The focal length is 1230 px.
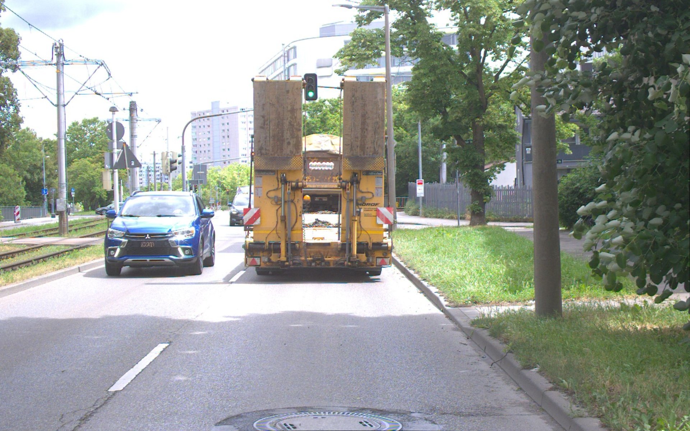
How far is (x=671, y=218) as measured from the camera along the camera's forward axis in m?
9.66

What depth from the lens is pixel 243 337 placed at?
13193 mm

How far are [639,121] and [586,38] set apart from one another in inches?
31.9

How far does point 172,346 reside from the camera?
1238 centimetres

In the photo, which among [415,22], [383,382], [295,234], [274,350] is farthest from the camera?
[415,22]

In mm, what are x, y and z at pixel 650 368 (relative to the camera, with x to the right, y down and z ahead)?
(2230, 1131, 8926)

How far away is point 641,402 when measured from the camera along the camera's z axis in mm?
7819

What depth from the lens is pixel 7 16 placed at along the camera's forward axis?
6925cm

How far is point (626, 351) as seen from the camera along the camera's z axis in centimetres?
942

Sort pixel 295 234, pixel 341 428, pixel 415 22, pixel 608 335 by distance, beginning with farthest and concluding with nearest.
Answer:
pixel 415 22 > pixel 295 234 > pixel 608 335 > pixel 341 428

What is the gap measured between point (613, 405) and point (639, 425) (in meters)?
0.56

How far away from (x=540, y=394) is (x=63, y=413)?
3403 millimetres

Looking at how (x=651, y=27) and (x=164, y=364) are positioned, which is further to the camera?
(x=164, y=364)

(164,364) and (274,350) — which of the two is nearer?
(164,364)

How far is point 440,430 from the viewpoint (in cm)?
787

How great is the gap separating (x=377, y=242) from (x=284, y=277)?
2652mm

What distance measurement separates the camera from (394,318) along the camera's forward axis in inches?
600

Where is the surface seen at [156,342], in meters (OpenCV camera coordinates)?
(-1.93, 1.35, 12.76)

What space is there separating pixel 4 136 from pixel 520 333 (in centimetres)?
5929

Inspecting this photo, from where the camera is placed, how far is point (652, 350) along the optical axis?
9.63 metres

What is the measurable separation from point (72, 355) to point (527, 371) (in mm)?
4570

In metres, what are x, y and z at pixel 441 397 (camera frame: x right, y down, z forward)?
(0.74, 1.39, 9.26)

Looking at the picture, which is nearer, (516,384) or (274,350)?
(516,384)
